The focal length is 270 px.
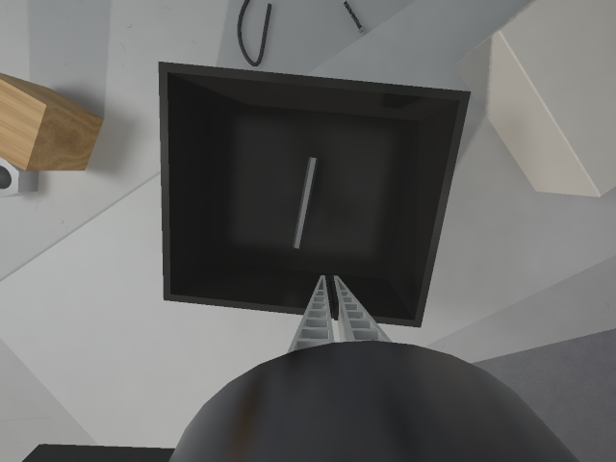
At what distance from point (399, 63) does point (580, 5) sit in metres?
0.10

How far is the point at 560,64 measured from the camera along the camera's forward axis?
0.16 meters

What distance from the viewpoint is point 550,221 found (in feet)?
0.78

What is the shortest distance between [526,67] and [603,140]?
0.07m

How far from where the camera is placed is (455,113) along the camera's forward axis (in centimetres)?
15.5

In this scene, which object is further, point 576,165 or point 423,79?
point 423,79

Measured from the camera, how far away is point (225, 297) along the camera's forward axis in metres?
0.19

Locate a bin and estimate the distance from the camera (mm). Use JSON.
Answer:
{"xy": [259, 179], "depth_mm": 234}

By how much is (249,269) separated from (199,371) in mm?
135

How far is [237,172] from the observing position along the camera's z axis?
0.23m

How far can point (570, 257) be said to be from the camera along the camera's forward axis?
24.3 cm

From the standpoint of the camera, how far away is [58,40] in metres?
0.22

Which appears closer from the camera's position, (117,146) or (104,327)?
(117,146)

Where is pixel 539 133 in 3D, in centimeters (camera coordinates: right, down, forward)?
(16.0, -6.7, 18.5)

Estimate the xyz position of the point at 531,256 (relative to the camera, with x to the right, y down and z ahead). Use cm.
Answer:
(20.3, 2.3, 24.4)

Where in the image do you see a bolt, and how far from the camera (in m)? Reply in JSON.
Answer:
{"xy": [353, 16], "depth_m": 0.207}

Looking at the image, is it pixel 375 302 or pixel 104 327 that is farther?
pixel 104 327

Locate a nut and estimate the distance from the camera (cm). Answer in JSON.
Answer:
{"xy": [19, 180], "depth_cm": 23.1}

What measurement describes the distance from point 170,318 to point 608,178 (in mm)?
368

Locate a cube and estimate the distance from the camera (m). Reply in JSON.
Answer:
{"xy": [44, 128], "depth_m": 0.190}

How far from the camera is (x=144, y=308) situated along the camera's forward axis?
26.9 cm

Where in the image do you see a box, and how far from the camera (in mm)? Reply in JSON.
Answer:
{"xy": [552, 92], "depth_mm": 166}
